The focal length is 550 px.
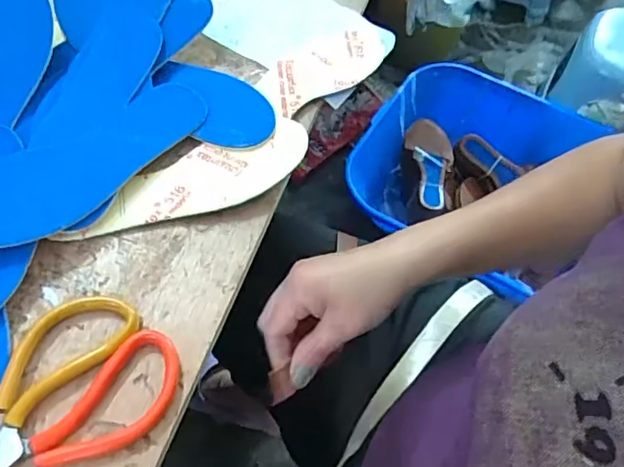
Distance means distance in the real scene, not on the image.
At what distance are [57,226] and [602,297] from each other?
1.151ft

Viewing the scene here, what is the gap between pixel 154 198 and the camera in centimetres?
43.8

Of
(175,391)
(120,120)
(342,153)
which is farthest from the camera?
(342,153)

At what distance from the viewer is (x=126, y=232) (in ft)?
1.395

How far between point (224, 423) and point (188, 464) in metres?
0.093

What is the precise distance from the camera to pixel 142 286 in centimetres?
40.3

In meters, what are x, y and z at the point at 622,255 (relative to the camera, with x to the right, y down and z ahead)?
(0.132, 0.009, 0.239)

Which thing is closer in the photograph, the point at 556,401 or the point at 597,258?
the point at 556,401

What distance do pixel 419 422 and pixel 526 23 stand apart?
1544 millimetres

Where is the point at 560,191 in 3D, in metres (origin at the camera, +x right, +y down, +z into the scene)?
(0.183, -0.031, 0.413)

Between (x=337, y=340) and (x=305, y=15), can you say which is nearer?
(x=337, y=340)

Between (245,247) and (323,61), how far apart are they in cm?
21.6

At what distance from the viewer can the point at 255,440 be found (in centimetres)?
102.6

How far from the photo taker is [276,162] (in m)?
0.449

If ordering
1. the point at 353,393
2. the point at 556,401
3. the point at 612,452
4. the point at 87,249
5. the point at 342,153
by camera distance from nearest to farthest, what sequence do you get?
the point at 612,452 < the point at 556,401 < the point at 87,249 < the point at 353,393 < the point at 342,153

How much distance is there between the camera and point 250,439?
1.027 metres

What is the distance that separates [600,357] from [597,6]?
1.906 metres

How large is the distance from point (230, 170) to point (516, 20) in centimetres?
148.7

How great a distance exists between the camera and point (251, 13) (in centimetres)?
57.7

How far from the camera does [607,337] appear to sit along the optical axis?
0.715 ft

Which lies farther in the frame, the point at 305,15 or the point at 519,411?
the point at 305,15

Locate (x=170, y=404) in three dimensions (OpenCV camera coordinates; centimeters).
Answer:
(-9.3, 11.2, 36.1)

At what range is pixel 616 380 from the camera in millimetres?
206
